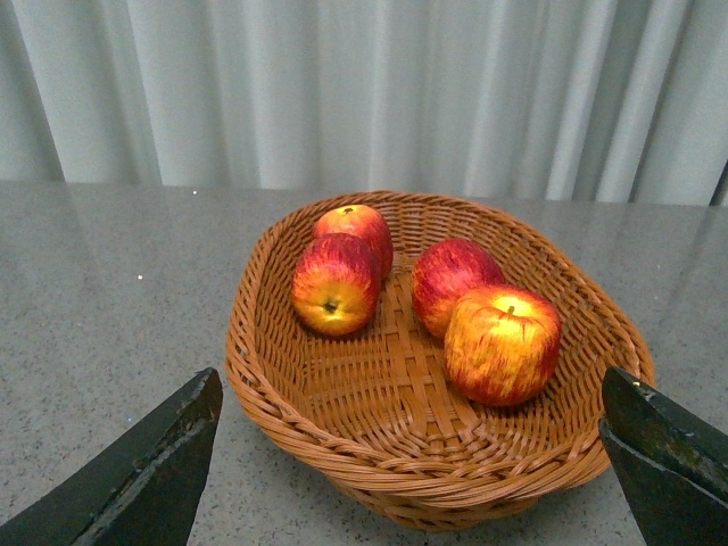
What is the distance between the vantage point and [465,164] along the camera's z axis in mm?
660

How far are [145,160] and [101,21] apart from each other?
0.622 feet

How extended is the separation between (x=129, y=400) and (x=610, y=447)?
0.294 m

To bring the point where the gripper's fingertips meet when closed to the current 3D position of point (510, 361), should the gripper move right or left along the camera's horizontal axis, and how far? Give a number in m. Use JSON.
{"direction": "right", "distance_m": 0.072}

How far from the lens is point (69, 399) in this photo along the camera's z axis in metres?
0.297

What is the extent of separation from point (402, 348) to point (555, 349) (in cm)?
11.4

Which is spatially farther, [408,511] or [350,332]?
[350,332]

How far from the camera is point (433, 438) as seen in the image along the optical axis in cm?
26.3

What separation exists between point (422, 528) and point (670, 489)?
6.54 inches

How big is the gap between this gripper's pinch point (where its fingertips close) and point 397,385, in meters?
0.205

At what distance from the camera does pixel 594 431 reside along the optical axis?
0.669ft

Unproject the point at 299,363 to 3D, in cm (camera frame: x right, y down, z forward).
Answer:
(-4.4, 5.7, 31.2)

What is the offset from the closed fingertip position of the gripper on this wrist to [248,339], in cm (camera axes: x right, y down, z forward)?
(-7.3, 1.2, 15.1)

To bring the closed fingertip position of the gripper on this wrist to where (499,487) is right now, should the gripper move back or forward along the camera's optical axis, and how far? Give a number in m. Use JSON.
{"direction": "forward", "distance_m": 0.075}

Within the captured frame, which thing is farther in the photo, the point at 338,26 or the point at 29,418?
the point at 338,26

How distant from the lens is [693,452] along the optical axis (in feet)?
0.241

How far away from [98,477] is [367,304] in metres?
0.261

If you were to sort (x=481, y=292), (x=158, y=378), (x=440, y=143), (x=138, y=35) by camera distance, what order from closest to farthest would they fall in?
(x=481, y=292) → (x=158, y=378) → (x=138, y=35) → (x=440, y=143)

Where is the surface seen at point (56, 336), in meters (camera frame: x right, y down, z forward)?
(-0.243, 0.045, 0.356)

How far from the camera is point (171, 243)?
0.504 m

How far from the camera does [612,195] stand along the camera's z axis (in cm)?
66.4

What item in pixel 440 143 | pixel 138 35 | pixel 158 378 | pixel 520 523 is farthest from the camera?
pixel 440 143

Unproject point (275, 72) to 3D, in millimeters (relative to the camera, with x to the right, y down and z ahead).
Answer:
(-117, -277, 602)

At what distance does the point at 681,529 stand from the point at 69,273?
504 mm

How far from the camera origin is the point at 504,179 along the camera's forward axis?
67.3 centimetres

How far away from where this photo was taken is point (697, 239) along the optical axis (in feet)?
1.804

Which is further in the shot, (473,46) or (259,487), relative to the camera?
(473,46)
